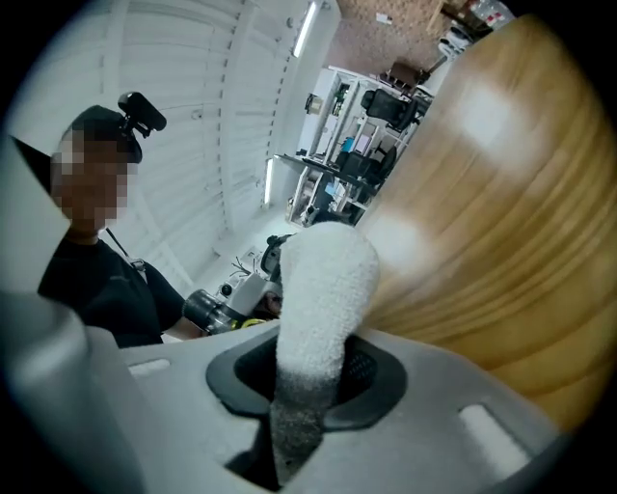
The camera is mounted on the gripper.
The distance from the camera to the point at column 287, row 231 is 13 feet.
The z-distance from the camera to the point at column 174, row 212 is 6 feet.
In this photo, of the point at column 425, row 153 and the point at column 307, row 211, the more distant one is the point at column 307, row 211.
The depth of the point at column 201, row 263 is 10 feet.
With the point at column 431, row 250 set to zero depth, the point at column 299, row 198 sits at 13 feet.
